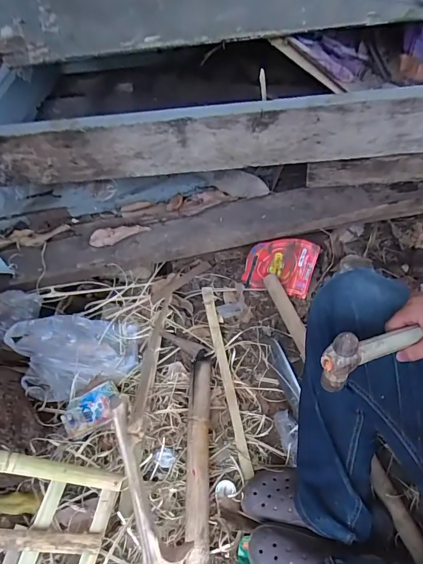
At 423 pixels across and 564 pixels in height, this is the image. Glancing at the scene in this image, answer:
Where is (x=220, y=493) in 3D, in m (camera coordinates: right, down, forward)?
(0.019, 0.423, 0.674)

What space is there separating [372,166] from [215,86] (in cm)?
47.2

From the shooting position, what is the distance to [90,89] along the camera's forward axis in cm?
130.6

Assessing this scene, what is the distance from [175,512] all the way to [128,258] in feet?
1.934

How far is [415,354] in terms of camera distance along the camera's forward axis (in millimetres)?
428

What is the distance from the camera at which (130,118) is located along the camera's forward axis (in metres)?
0.850

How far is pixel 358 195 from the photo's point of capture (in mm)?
973

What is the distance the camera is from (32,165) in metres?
0.928

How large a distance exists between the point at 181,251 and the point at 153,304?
0.151 m

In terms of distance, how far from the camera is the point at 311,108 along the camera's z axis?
0.786 m

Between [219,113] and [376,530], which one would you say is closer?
[376,530]

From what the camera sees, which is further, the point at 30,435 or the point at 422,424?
the point at 30,435

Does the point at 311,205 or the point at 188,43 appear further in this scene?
the point at 311,205

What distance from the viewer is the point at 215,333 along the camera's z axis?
91.4cm

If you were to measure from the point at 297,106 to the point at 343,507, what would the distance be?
2.395ft

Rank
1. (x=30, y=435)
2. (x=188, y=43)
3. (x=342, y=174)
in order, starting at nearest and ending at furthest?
(x=30, y=435) < (x=188, y=43) < (x=342, y=174)

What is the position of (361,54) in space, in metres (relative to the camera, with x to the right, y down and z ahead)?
(0.367, -0.507, 1.006)

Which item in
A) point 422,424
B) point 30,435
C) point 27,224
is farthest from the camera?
point 27,224

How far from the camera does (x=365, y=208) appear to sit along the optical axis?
3.115 ft

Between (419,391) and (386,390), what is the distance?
0.134ft

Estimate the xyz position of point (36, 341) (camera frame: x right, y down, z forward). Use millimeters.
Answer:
(-379, 150, 876)

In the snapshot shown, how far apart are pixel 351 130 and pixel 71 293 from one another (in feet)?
2.438

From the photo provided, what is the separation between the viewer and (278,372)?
2.764 ft
